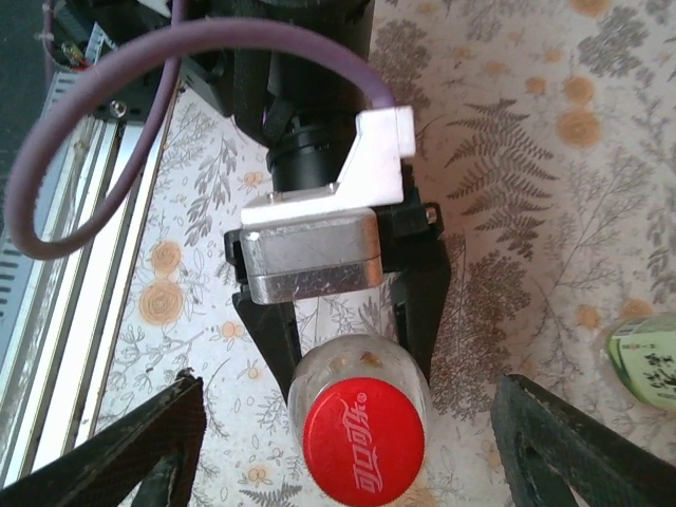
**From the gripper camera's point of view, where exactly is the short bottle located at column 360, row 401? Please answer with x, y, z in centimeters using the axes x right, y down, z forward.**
[0.5, 3.4, 9.7]

